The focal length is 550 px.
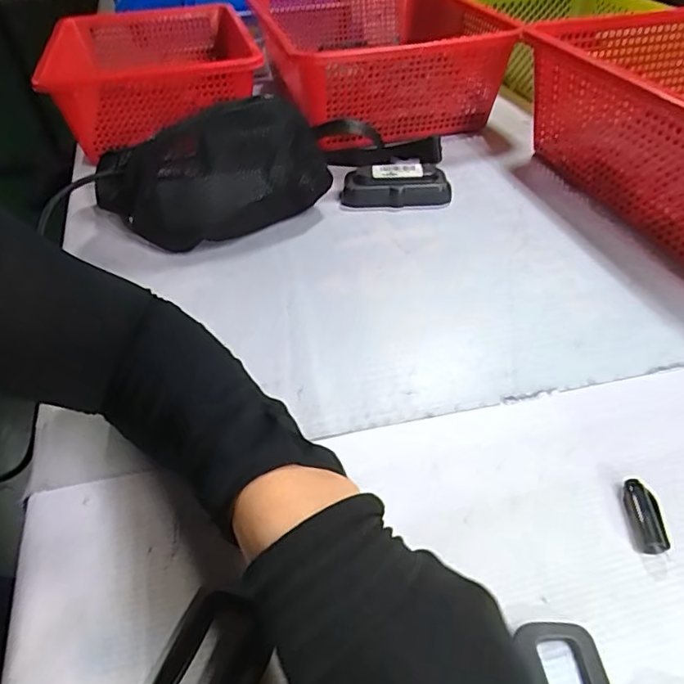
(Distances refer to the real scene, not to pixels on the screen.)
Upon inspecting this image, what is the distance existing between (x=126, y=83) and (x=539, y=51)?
1.454 ft

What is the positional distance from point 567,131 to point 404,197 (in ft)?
0.639

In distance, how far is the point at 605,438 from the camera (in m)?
0.334

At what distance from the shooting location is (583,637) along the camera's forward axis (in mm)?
248

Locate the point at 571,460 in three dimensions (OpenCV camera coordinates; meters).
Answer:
(0.135, 0.069, 0.322)

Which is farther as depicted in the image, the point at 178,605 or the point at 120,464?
the point at 120,464

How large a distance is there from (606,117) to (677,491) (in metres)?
0.344

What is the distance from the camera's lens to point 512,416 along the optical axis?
347 mm

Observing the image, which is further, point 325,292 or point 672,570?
point 325,292

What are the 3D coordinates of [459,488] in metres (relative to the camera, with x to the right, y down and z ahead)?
(0.066, 0.083, 0.310)

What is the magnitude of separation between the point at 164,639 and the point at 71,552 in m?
0.075

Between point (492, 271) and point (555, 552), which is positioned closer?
point (555, 552)

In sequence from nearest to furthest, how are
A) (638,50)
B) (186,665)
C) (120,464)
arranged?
(186,665), (120,464), (638,50)

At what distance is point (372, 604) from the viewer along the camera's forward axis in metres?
0.167

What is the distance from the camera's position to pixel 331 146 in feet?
2.109

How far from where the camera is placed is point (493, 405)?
35.5 centimetres

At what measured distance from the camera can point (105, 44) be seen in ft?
2.717

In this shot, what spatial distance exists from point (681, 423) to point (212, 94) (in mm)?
543

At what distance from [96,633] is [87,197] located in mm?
458

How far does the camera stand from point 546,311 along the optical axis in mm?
425

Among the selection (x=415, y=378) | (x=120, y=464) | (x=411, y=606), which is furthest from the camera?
(x=415, y=378)

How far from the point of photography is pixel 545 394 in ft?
1.183

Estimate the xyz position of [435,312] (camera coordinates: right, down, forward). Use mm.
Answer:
(74, -24, 432)
